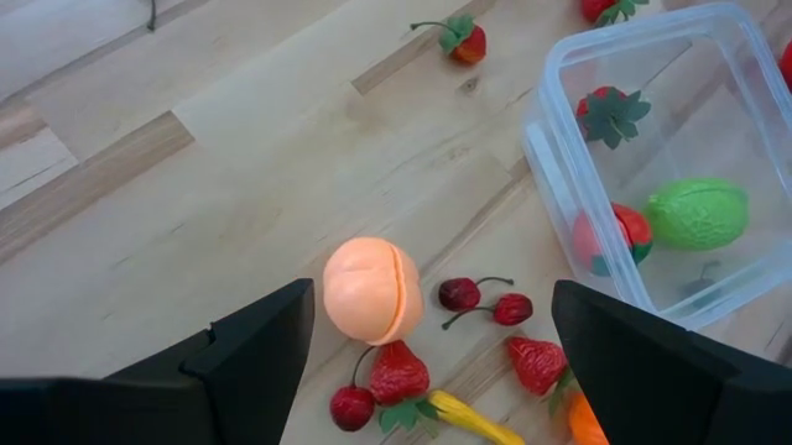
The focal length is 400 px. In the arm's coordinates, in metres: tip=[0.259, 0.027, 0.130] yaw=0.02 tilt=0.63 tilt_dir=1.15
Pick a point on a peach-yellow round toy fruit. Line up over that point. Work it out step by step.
Peach-yellow round toy fruit: at (373, 289)
Going straight down, the gripper lands at: (367, 303)
Offset right in the picture ≈ 0.002 m
Offset up in the picture ≈ 0.007 m
Picture right, in the arm's axes = (cos(yaw), sin(yaw)) = (cos(0.02), sin(0.02)) = (1.000, 0.020)
Picture up, in the arm's axes = (-sin(yaw), cos(yaw)) = (-0.020, 1.000)
Move = offset right × picture right + offset up × picture up = 0.002 × (1.000, 0.020) + 0.007 × (-0.020, 1.000) = (0.002, 0.007) m
New position = tip + move = (0.259, 0.027) + (0.002, 0.007) = (0.261, 0.034) m
Distance to move = √(0.002² + 0.007²) = 0.007 m
Lined up already (within 0.02 m)? 0.007 < 0.02, so yes
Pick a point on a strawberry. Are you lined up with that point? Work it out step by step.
Strawberry: at (537, 356)
Going straight down, the gripper lands at: (367, 303)
Offset right in the picture ≈ 0.104 m
Offset up in the picture ≈ -0.029 m
Picture right, in the arm's axes = (cos(yaw), sin(yaw)) = (cos(0.02), sin(0.02)) = (1.000, 0.020)
Picture up, in the arm's axes = (-sin(yaw), cos(yaw)) = (-0.020, 1.000)
Move = offset right × picture right + offset up × picture up = 0.104 × (1.000, 0.020) + (-0.029) × (-0.020, 1.000) = (0.105, -0.027) m
New position = tip + move = (0.259, 0.027) + (0.105, -0.027) = (0.364, 0.000) m
Distance to move = √(0.105² + (-0.027)²) = 0.108 m
Lined up (within 0.02 m)? 0.108 ≥ 0.02, so no
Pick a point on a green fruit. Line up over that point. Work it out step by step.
Green fruit: at (697, 209)
Going straight down, the gripper lands at: (367, 303)
Offset right in the picture ≈ 0.212 m
Offset up in the picture ≈ 0.060 m
Picture right, in the arm's axes = (cos(yaw), sin(yaw)) = (cos(0.02), sin(0.02)) = (1.000, 0.020)
Picture up, in the arm's axes = (-sin(yaw), cos(yaw)) = (-0.020, 1.000)
Move = offset right × picture right + offset up × picture up = 0.212 × (1.000, 0.020) + 0.060 × (-0.020, 1.000) = (0.211, 0.064) m
New position = tip + move = (0.259, 0.027) + (0.211, 0.064) = (0.470, 0.091) m
Distance to move = √(0.211² + 0.064²) = 0.220 m
Lined up already (within 0.02 m)? 0.220 ≥ 0.02, so no
